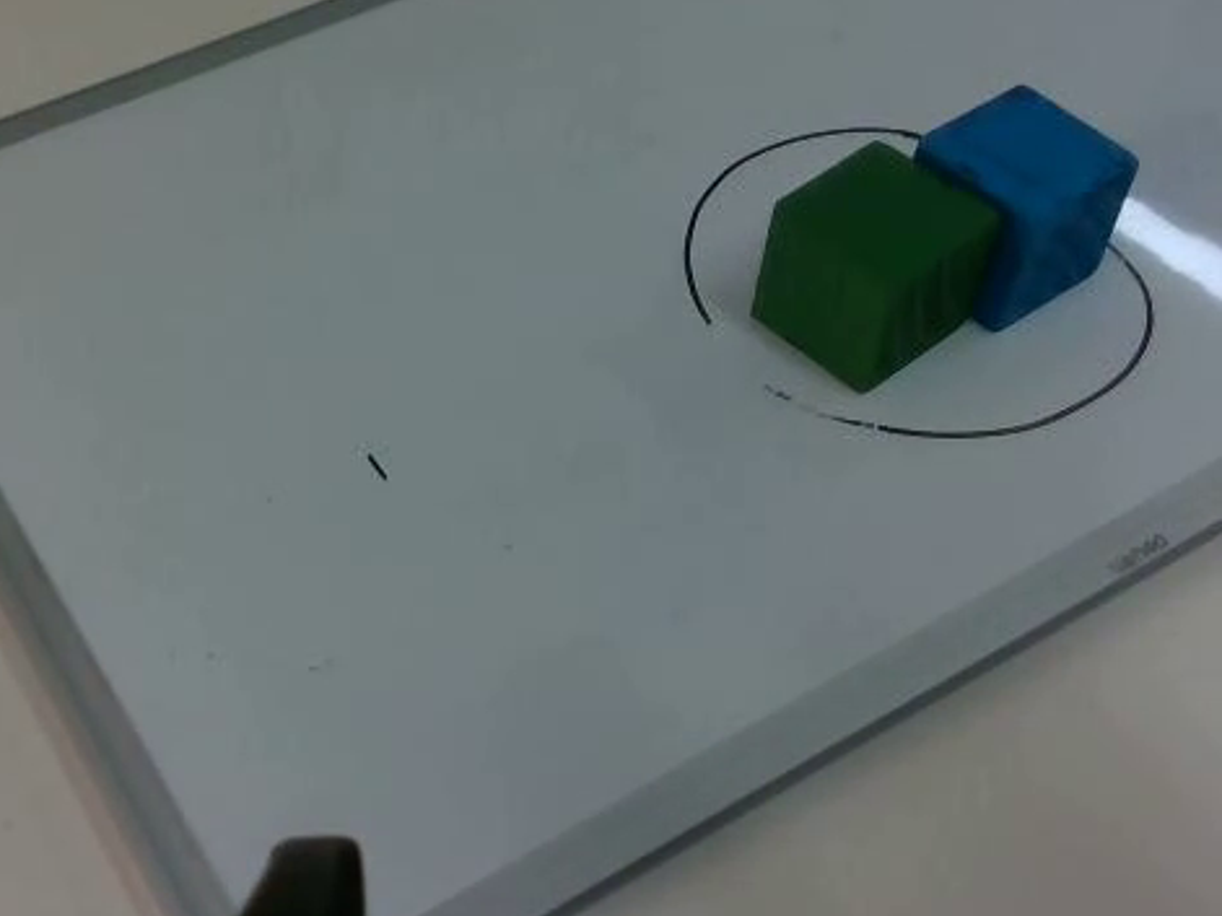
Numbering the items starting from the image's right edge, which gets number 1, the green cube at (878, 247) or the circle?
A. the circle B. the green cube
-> A
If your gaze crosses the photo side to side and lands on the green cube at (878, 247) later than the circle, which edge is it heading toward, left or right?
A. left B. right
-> A
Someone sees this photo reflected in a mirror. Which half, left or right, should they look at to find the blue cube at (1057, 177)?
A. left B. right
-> A
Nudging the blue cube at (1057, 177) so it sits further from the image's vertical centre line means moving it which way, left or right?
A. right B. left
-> A
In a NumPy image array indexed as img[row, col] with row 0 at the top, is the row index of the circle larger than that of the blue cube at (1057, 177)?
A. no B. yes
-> B
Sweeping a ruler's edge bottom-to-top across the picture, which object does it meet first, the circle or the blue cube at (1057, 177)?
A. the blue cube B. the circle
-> B
